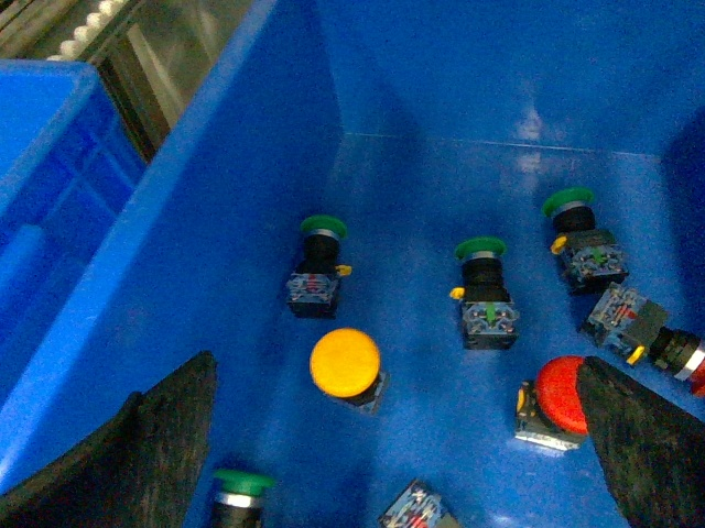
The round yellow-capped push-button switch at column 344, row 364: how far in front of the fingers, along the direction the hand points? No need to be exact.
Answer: The remaining forward travel before the fingers are even with the round yellow-capped push-button switch at column 344, row 364 is 10 centimeters.
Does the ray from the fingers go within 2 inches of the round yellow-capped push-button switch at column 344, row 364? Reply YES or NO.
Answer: NO.
